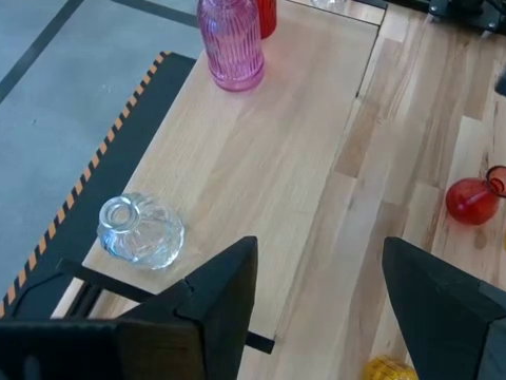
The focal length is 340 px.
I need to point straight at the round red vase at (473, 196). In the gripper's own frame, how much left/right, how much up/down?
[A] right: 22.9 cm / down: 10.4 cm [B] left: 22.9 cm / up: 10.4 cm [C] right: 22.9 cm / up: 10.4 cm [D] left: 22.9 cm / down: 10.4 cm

A

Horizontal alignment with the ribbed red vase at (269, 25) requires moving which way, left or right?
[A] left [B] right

A

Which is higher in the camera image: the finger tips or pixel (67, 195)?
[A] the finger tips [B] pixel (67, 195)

B

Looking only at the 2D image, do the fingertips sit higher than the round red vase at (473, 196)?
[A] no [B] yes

A

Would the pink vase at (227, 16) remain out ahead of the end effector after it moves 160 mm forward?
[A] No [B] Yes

B

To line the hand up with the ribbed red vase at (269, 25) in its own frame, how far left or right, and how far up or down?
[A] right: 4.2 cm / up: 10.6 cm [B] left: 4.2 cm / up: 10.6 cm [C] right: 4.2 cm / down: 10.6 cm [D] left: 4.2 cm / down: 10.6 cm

B

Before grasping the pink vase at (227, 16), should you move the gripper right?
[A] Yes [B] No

B

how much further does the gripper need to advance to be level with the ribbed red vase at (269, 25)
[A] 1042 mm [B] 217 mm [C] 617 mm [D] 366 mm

D

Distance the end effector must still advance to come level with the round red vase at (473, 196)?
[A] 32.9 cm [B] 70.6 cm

A

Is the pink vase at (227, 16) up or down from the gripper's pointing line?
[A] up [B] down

A

